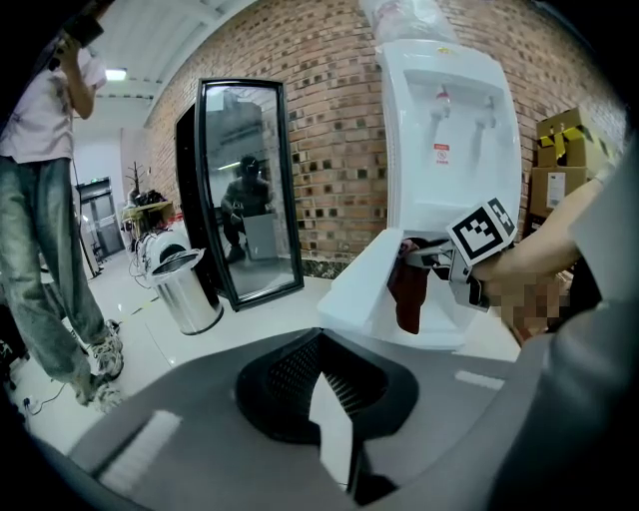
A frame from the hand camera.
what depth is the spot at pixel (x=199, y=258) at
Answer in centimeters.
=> 50.8
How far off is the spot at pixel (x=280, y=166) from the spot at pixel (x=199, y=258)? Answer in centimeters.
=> 51.1
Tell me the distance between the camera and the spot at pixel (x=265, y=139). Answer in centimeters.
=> 52.5
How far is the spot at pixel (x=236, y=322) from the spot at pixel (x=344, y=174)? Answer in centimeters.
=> 85.2
